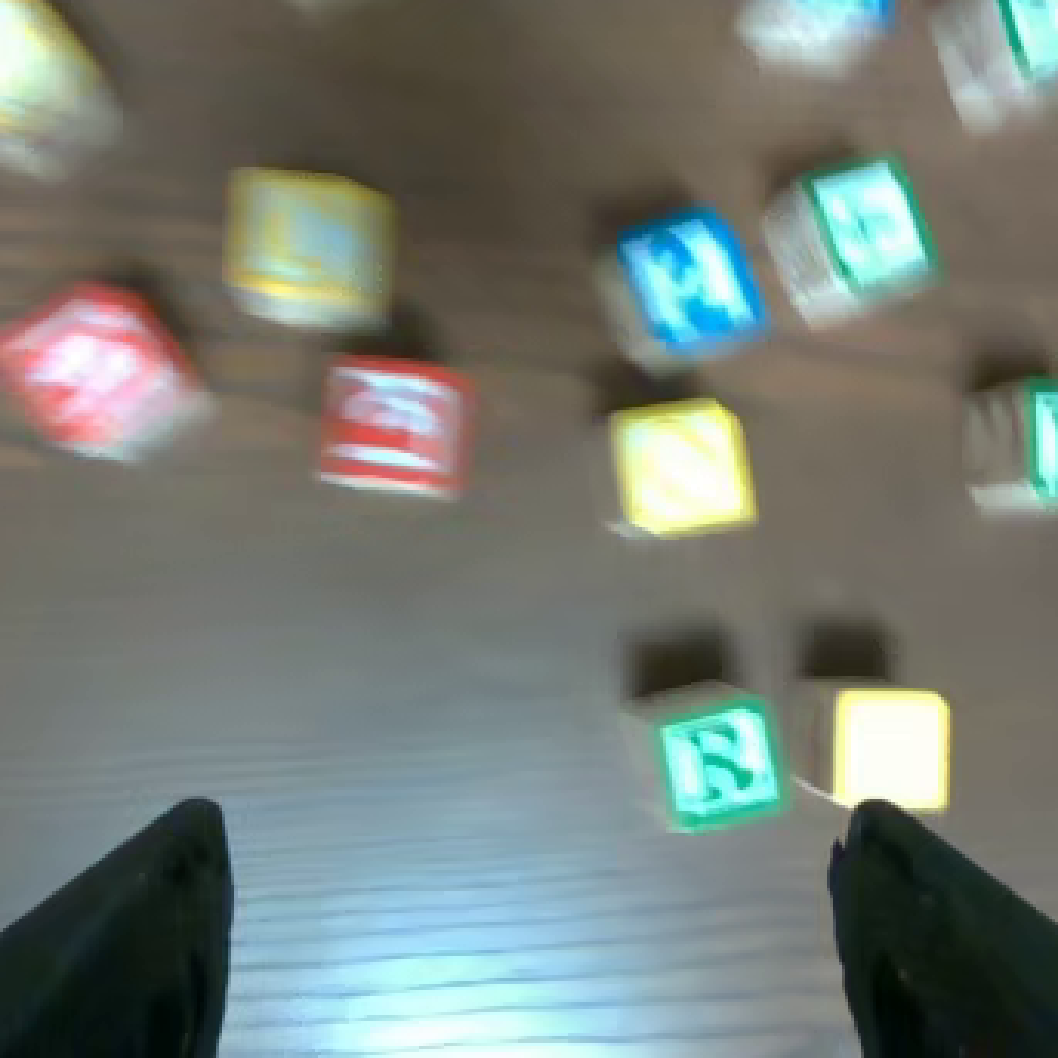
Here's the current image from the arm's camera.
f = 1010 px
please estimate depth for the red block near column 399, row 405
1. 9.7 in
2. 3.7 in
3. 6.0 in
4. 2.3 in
1

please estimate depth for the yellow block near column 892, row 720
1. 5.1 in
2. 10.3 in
2

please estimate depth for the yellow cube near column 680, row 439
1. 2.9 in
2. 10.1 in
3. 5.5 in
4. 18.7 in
2

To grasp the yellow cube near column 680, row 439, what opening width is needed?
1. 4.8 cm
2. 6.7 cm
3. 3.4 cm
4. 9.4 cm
3

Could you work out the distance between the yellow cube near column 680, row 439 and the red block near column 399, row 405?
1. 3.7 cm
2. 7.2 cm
2

